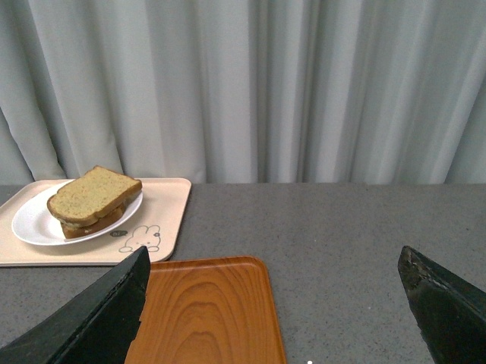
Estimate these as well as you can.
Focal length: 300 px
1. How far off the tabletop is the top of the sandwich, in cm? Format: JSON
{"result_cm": 8.8}
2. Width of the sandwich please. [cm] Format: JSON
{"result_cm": 14.2}
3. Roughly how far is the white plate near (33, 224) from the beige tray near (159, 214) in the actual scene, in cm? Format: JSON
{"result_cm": 23.9}
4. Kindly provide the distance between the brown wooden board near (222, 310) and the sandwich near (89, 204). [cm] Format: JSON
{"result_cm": 29.4}
